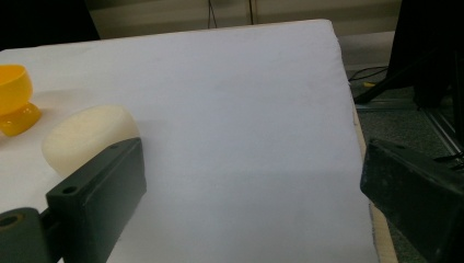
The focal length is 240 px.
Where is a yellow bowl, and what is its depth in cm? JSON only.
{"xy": [20, 113], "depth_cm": 25.9}
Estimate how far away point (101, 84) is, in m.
0.327
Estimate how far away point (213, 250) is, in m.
0.130
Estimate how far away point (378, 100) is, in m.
1.322
